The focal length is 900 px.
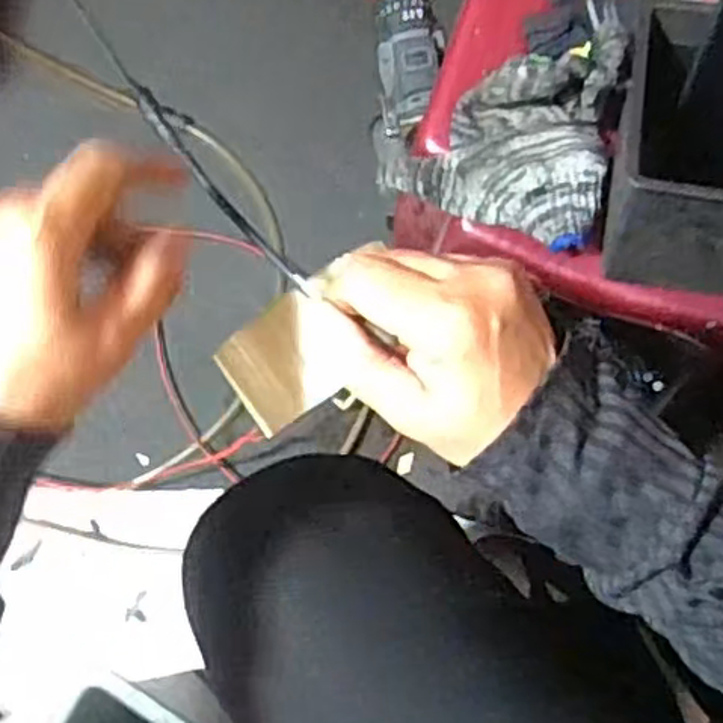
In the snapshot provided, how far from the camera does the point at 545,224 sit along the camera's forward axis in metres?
0.589

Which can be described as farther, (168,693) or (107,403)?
(107,403)

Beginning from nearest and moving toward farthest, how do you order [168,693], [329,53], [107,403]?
[168,693] → [107,403] → [329,53]

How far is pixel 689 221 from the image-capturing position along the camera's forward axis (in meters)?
0.526

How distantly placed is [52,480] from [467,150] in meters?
0.547

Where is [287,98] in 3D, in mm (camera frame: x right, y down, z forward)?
(-89, -314, 1112)

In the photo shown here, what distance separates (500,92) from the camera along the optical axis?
0.608 m

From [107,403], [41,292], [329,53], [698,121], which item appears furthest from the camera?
[329,53]

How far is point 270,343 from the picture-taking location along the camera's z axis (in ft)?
1.329

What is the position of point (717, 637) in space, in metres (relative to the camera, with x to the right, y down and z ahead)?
(0.140, 0.109, 0.348)

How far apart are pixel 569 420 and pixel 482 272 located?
0.065 meters

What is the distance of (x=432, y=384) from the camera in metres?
0.345

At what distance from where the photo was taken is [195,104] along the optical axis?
1123 millimetres

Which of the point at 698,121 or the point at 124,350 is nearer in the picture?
the point at 124,350

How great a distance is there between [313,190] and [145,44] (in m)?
0.259

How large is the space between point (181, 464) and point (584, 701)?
1.920 ft

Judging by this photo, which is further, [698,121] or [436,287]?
[698,121]

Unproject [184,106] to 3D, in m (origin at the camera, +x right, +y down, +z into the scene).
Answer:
(-0.214, -0.307, 1.120)

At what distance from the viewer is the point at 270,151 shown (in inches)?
44.26

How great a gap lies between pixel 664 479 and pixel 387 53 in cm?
49.1

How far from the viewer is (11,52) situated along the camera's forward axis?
1.070 meters

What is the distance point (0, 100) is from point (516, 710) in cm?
94.0

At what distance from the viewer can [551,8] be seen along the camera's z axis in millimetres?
672
